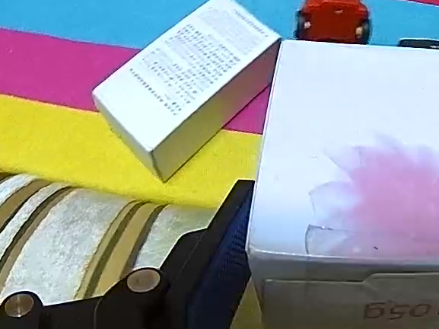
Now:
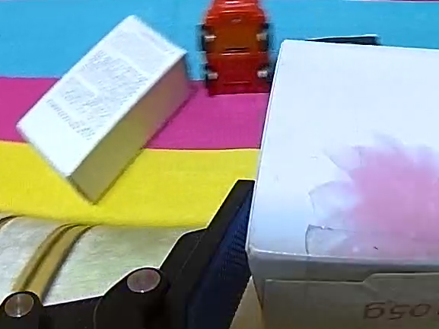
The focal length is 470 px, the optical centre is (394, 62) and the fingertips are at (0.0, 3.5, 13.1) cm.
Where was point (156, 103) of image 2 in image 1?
[244, 85]
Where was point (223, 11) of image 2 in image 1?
[324, 1]
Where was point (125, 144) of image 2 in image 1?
[208, 123]
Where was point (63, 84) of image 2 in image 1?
[147, 55]
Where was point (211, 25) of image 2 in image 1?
[310, 13]
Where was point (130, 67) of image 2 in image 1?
[221, 45]
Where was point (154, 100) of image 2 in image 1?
[243, 81]
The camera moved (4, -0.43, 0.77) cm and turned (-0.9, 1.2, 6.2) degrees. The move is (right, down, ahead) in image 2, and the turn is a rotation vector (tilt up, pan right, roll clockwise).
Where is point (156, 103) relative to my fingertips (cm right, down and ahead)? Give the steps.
Same point in image 1: (244, 85)
Lens distortion: too large to triangulate
Depth by eye ≈ 20.2 cm
Right of the camera ≈ -11.3 cm
Down from the camera ≈ 2.0 cm
From the fingertips = (right, down, depth) − fingertips = (-11.3, 2.0, 20.2) − (0.0, 3.5, 13.1) = (-11.3, -1.5, 7.1) cm
Is that point where the fingertips would close? no
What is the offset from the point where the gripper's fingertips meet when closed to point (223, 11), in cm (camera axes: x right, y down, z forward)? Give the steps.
Same point in image 1: (324, 1)
Lens distortion: too large to triangulate
Depth by eye ≈ 20.6 cm
Right of the camera ≈ -7.9 cm
Down from the camera ≈ -2.3 cm
From the fingertips = (right, down, depth) − fingertips = (-7.9, -2.3, 20.6) − (0.0, 3.5, 13.1) = (-7.9, -5.8, 7.5) cm
Is that point where the fingertips would close? no
